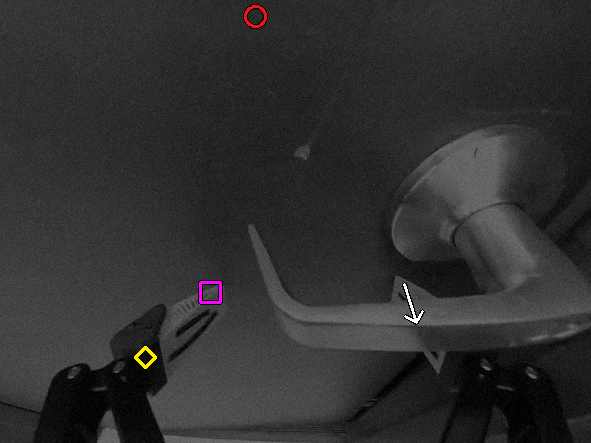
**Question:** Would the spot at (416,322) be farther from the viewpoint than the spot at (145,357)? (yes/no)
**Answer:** No.

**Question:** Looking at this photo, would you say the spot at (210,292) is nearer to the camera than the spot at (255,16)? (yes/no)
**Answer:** No.

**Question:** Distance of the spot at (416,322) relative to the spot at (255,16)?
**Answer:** The distance is about 11.9 cm.

